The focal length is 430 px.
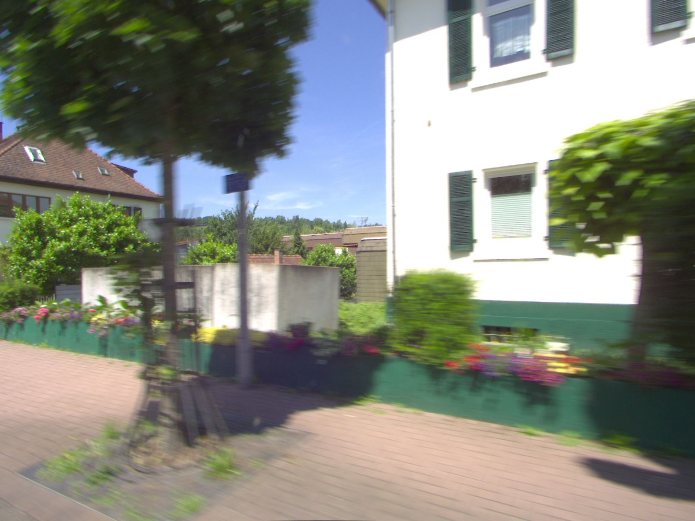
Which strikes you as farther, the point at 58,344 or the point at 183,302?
the point at 58,344

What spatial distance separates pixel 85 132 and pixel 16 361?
5.43m

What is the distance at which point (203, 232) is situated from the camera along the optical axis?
49.1m

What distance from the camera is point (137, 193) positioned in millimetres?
27471

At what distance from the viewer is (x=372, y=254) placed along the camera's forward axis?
23866mm

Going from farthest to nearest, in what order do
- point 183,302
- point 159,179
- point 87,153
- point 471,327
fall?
1. point 471,327
2. point 183,302
3. point 159,179
4. point 87,153

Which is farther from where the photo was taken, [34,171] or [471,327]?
[34,171]

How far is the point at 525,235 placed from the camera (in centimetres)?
852

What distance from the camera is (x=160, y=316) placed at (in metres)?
3.07

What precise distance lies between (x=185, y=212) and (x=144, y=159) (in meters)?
0.47

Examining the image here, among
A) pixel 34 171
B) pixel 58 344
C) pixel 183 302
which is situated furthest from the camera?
pixel 34 171

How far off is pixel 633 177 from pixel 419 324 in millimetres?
2682

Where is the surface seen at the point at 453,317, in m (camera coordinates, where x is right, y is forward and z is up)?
(0.92, 3.81, -0.48)

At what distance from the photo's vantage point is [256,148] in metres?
3.36

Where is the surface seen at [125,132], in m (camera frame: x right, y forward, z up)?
(-1.39, 2.60, 0.77)

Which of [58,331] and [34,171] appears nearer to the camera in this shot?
[58,331]

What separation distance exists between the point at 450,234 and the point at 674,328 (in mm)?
5690

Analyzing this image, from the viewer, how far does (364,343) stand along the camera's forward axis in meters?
7.88

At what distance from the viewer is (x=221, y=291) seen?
884 centimetres

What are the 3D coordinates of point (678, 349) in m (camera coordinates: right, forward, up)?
(2.19, 2.97, -0.57)

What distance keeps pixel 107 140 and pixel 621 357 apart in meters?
8.03

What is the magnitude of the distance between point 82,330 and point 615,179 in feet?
25.3

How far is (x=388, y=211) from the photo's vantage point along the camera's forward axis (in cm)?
965
